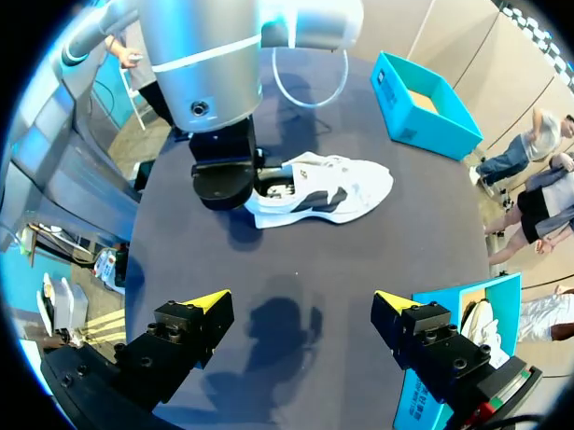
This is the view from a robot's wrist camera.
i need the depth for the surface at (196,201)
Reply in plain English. The surface at (196,201) is at a depth of 398 millimetres.
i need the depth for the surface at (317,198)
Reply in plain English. The surface at (317,198) is at a depth of 310 millimetres.
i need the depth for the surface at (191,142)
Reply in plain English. The surface at (191,142) is at a depth of 185 millimetres.
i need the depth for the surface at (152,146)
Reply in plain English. The surface at (152,146) is at a depth of 1441 millimetres.
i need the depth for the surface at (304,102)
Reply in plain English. The surface at (304,102) is at a depth of 512 millimetres.
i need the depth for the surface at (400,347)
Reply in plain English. The surface at (400,347) is at a depth of 65 millimetres.
